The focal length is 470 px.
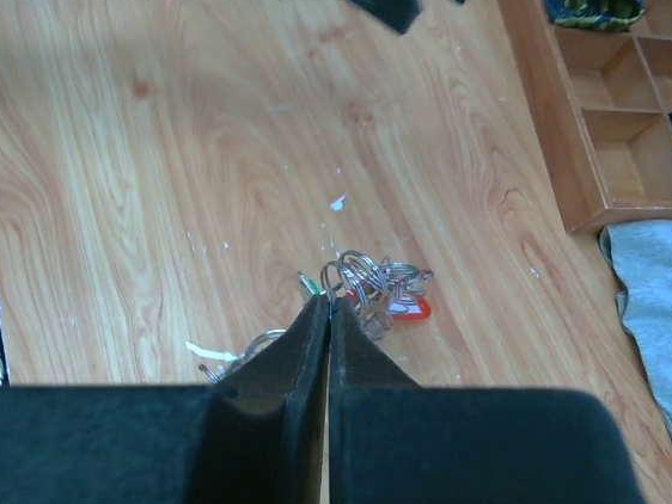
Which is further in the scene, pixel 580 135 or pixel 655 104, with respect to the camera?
pixel 655 104

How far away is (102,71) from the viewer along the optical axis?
35.7 cm

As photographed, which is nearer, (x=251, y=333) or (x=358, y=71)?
(x=251, y=333)

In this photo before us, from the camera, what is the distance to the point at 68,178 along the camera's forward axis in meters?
0.321

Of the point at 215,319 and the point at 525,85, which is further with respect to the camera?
the point at 525,85

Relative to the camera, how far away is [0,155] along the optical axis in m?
0.320

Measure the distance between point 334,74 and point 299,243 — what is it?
15.8 cm

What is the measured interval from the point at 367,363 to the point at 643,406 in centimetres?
33.3

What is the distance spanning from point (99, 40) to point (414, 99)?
0.257m

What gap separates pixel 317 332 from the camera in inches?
4.31

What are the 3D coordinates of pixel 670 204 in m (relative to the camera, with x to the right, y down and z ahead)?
(0.251, -0.035, 0.338)

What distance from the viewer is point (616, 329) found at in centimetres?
34.7

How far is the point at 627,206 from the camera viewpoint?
0.330 metres

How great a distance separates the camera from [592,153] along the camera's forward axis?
34.2cm

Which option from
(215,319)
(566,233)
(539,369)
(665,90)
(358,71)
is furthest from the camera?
(665,90)

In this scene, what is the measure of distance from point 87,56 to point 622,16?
450 mm

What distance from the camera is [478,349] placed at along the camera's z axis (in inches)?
12.74

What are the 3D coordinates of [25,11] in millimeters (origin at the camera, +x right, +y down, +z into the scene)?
(-242, -188, 365)

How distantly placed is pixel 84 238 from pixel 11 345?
2.98 inches

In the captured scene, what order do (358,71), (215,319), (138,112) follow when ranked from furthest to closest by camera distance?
(358,71) → (138,112) → (215,319)

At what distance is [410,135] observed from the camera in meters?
0.381

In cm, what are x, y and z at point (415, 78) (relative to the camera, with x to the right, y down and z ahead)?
(7.0, -15.3, 40.5)

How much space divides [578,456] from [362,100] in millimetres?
383
